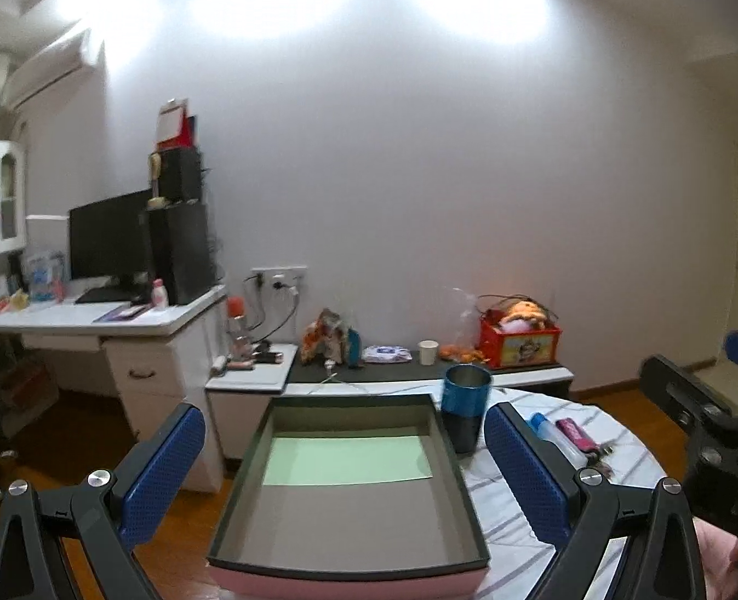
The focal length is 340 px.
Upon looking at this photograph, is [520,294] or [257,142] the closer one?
[257,142]

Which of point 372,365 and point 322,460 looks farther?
point 372,365

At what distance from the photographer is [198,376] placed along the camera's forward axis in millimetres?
1085

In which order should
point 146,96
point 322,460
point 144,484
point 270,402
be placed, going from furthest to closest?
point 146,96 > point 270,402 > point 322,460 > point 144,484

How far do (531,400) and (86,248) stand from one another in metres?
1.786

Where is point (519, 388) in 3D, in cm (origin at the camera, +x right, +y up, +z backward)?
(60.7, -34.5, -122.4)

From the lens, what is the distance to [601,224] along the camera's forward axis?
4.757ft

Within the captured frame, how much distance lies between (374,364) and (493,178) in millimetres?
975

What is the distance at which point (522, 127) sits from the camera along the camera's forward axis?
52.04 inches

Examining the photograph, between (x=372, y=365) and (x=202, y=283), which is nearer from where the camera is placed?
(x=202, y=283)

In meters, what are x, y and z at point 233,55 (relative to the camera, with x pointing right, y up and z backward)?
(-0.593, 1.142, -1.166)

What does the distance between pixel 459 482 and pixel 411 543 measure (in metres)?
0.082

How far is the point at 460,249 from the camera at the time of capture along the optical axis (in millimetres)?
1439

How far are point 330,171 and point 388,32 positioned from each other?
74.8cm

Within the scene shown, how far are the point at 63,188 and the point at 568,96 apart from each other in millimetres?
2775

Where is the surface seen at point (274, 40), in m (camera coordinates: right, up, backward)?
(-0.398, 1.189, -1.164)

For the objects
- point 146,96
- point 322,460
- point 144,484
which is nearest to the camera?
point 144,484

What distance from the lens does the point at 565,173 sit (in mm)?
1381

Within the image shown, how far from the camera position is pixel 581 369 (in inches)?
64.44

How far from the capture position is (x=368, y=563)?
25.5 centimetres

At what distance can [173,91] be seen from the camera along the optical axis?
1.186 meters

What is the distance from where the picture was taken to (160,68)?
1.141m

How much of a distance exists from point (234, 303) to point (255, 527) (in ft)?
3.587
